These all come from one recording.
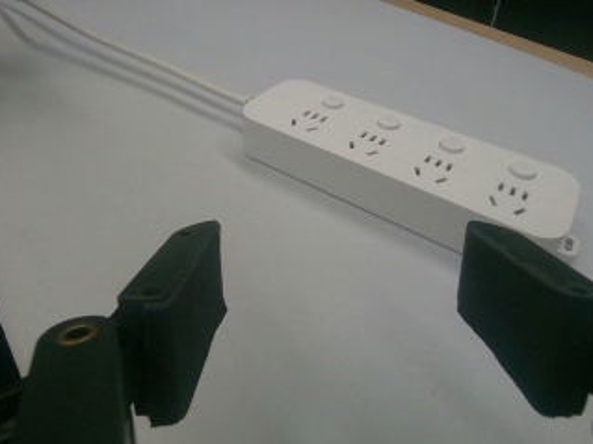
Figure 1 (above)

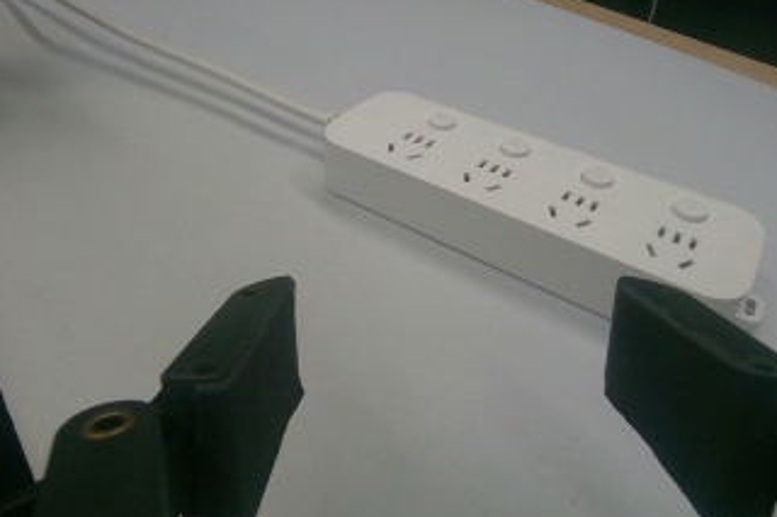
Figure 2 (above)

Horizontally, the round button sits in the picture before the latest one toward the right.
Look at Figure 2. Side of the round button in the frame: right.
